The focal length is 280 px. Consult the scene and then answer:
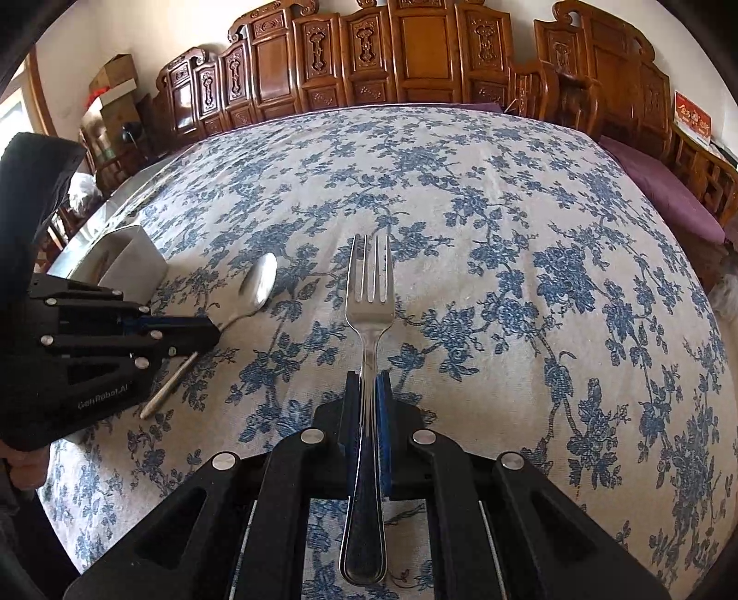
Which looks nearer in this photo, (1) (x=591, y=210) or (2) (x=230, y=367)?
(2) (x=230, y=367)

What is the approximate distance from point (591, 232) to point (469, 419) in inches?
7.80

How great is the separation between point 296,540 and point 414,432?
4.9 cm

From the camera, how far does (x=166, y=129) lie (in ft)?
4.06

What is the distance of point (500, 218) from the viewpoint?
0.664 feet

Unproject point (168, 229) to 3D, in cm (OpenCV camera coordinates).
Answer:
(-25.4, -10.5, 28.7)

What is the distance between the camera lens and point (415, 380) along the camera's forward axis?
5.29 inches

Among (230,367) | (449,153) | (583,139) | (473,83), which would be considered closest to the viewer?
(230,367)

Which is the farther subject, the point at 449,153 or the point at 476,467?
the point at 449,153

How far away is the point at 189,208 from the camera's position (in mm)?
309

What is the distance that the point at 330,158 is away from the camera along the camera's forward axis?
12.51 inches

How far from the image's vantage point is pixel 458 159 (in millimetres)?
277

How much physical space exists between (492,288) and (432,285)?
0.04 meters

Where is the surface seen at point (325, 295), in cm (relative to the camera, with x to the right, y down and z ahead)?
(-2.6, -1.0, 17.6)

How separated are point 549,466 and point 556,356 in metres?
0.06

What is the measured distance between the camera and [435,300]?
0.16m

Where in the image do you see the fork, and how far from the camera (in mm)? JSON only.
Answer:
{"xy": [370, 286], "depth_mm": 161}

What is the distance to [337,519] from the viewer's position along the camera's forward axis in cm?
9.8
